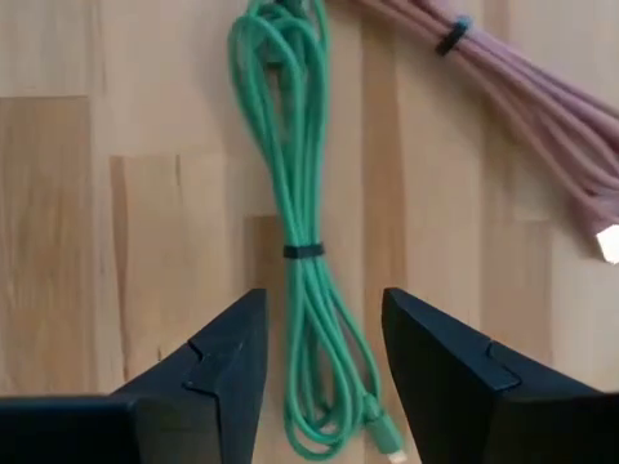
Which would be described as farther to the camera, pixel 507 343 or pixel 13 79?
pixel 507 343

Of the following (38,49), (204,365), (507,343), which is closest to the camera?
(204,365)

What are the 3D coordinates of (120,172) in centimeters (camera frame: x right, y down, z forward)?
(-6.9, -2.2, 14.8)

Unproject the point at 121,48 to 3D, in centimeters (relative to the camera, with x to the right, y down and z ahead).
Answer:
(-6.7, -6.5, 14.5)

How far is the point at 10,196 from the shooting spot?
146mm

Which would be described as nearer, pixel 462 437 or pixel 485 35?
pixel 462 437

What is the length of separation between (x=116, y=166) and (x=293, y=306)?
8.1cm

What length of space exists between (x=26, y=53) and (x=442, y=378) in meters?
0.167

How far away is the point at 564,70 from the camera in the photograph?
0.519ft

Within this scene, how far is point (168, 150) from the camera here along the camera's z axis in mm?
149

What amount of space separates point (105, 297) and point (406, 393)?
115mm

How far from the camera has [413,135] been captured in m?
0.156

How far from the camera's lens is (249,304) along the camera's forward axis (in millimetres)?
93

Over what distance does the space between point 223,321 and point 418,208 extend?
0.324 feet

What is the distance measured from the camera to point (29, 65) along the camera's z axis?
0.468 feet

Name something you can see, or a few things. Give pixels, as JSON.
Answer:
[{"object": "pink cable", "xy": [542, 123]}, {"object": "bundled green cable", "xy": [294, 245]}]

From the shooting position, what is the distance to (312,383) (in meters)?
0.152

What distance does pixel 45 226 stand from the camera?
0.148 metres
